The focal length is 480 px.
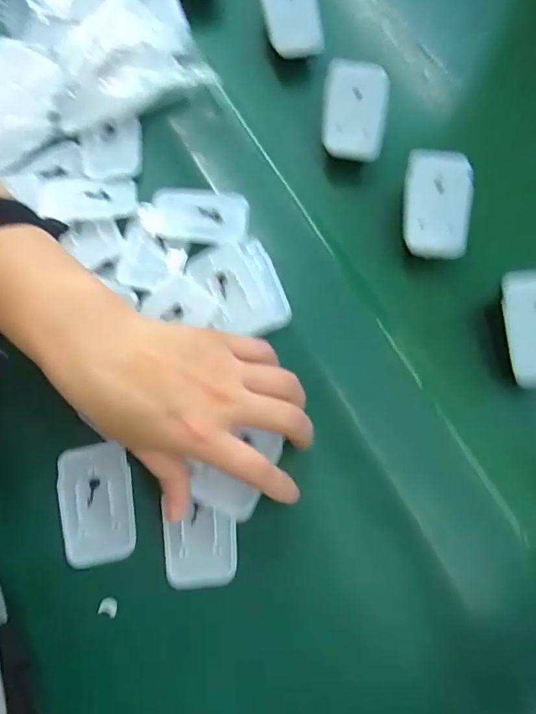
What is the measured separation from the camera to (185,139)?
1.293ft

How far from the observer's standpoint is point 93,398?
23.4cm

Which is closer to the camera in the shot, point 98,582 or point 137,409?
point 137,409

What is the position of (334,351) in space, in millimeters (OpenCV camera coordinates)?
(51, -4, 365)

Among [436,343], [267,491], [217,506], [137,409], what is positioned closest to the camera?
[137,409]

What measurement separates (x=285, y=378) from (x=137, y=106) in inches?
9.90

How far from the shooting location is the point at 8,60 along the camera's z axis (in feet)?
1.191

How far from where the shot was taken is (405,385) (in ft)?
1.135

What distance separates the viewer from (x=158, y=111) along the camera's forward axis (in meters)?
0.375

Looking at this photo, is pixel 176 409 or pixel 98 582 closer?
pixel 176 409

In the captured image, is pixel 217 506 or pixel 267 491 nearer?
pixel 267 491

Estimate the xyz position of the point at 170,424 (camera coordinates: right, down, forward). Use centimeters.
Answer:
(-4.8, 3.4, 23.5)

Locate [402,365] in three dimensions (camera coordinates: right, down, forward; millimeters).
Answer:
(99, 6, 351)

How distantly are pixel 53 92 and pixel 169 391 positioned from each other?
0.258 metres

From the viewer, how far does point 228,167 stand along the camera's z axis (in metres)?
0.404

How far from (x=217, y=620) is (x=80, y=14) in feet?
1.470

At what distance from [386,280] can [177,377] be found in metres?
0.215

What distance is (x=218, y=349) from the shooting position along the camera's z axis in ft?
0.848

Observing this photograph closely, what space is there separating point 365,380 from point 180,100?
260 mm

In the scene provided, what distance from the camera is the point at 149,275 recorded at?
33.8 cm

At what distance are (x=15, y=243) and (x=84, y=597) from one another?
22.9 centimetres

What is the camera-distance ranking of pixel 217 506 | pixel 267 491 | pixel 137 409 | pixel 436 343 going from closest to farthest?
pixel 137 409 < pixel 267 491 < pixel 217 506 < pixel 436 343

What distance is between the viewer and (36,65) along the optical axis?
1.176 ft
